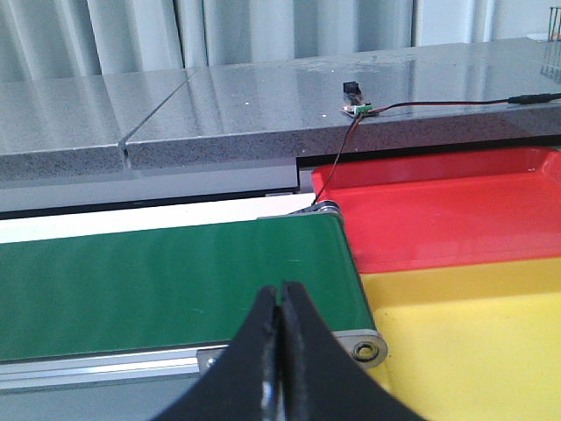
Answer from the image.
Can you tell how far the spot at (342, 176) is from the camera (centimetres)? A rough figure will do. Depth: 59 centimetres.
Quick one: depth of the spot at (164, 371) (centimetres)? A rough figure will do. That's 27 centimetres.
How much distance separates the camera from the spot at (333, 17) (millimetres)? The camera is 1158 millimetres from the spot at (333, 17).
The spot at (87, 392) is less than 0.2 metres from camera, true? No
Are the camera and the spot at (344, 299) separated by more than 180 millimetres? Yes
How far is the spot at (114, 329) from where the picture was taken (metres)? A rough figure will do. Roughly 0.29 metres from the viewpoint.
